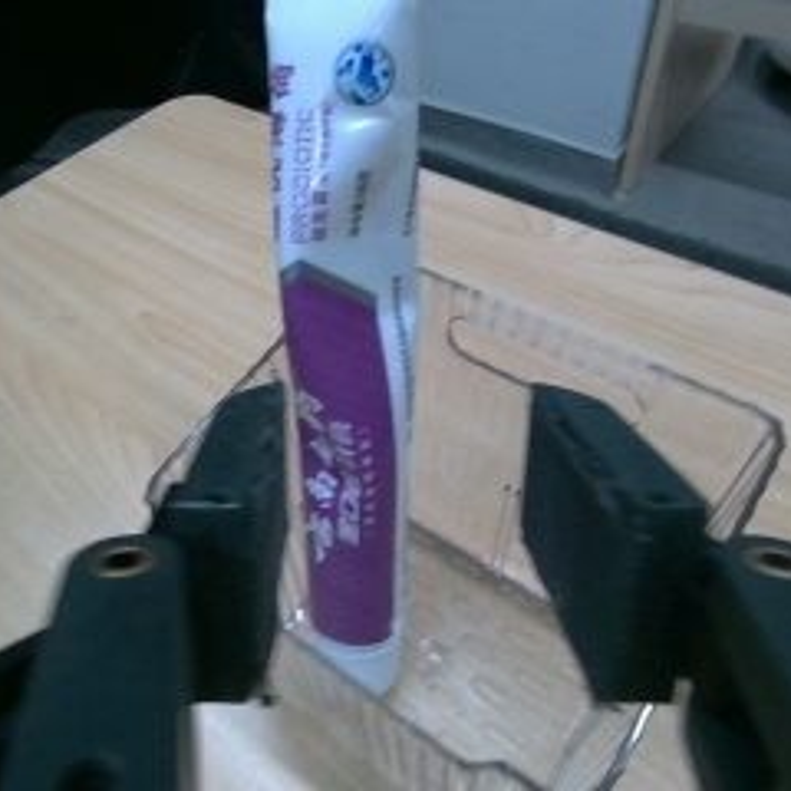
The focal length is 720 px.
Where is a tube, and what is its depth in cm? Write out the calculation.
Pixel: (351, 380)
Opposite edges: (288, 346), (413, 346)
Apparent size = 413 - 288 = 125 px
Actual size ≈ 2.9 cm
Depth = focal length · actual size / apparent size = 720 · 2.9 / 125 = 16.7 cm
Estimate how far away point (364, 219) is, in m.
0.146
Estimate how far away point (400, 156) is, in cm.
14.2
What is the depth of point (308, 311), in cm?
15.7
